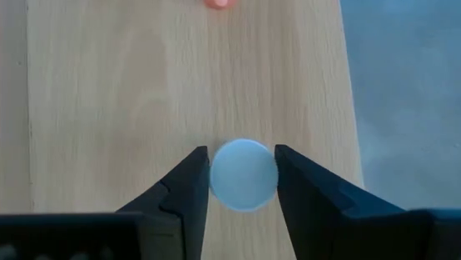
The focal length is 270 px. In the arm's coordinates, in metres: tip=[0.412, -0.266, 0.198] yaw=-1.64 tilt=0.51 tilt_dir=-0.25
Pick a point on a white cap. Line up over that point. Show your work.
White cap: pixel (244, 172)
Going straight down, the gripper lands at: (245, 156)
Gap right in the image ≈ -0.003 m
Gap up in the image ≈ -0.006 m
Image right, in the arm's axes = (cos(yaw), sin(yaw)) = (cos(-1.64), sin(-1.64)) = (-0.069, -0.998)
Image up, in the arm's axes = (-sin(yaw), cos(yaw)) = (0.998, -0.069)
Move = gap right × image right + gap up × image up = -0.003 × (-0.069, -0.998) + (-0.006) × (0.998, -0.069) = (-0.006, 0.003) m
Target = tip + move = (0.412, -0.266) + (-0.006, 0.003) = (0.406, -0.263) m
Length of the move = √((-0.006)² + 0.003²) = 0.007 m
Lined up before the move (within 0.02 m)? 0.007 < 0.02, so yes
